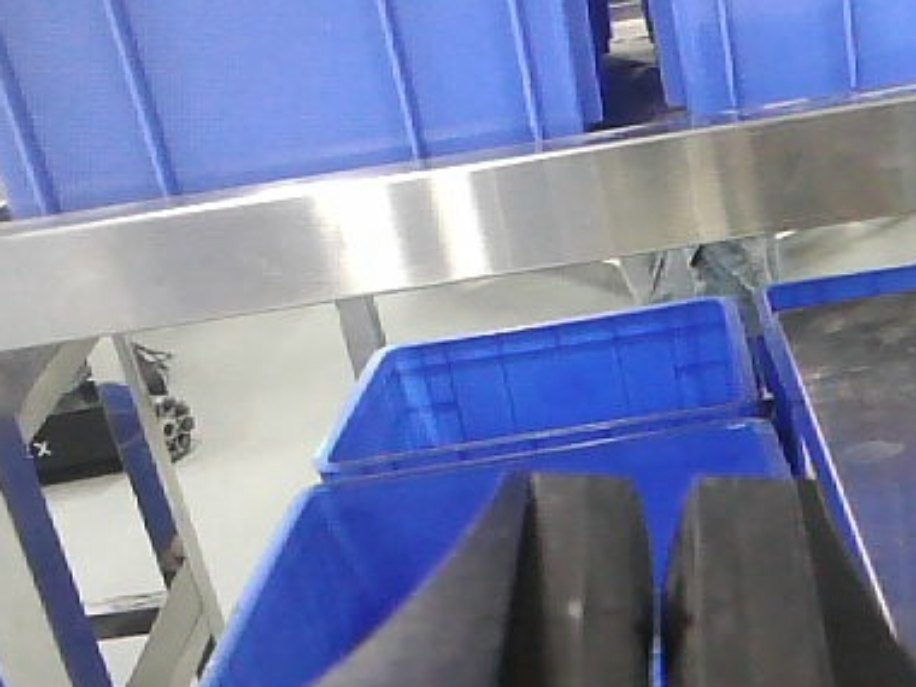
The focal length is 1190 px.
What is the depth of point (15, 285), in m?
0.609
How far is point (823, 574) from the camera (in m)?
0.103
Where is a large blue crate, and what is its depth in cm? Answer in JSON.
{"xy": [543, 386], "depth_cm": 137.5}
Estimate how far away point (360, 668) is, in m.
0.088
